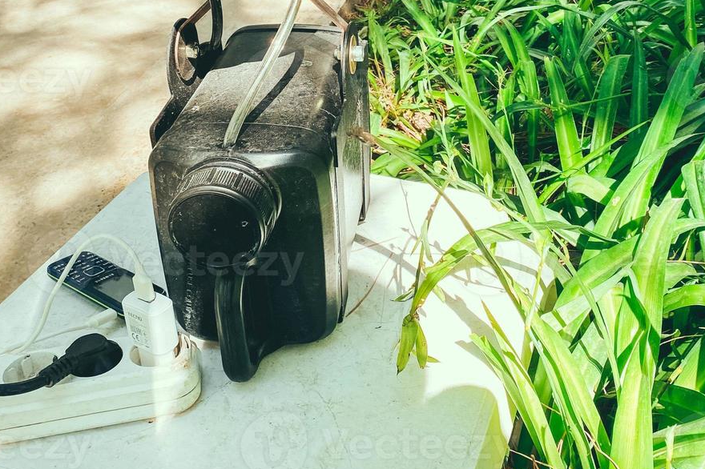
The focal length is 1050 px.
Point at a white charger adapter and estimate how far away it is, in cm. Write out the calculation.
Location: (151, 322)
Opposite edges: (138, 273), (161, 363)
Apparent size = √((161 − 138)² + (363 − 273)²) = 93 px
Real size ≈ 5.9 cm
Depth = focal length × real size / apparent size = 1050 × 5.9 / 93 = 66.6 cm
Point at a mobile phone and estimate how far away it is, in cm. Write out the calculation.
Location: (97, 280)
Opposite edges: (50, 264), (164, 294)
Apparent size = √((164 − 50)² + (294 − 264)²) = 118 px
Real size ≈ 8.7 cm
Depth = focal length × real size / apparent size = 1050 × 8.7 / 118 = 77.4 cm
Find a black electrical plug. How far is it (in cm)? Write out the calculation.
Location: (91, 355)
Opposite edges: (39, 372), (122, 350)
Apparent size = √((122 − 39)² + (372 − 350)²) = 86 px
Real size ≈ 5.5 cm
Depth = focal length × real size / apparent size = 1050 × 5.5 / 86 = 67.2 cm
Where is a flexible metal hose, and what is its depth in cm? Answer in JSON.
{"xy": [266, 60], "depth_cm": 65.7}
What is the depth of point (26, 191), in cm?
103.0
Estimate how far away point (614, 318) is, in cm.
77.7
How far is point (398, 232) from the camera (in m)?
0.872
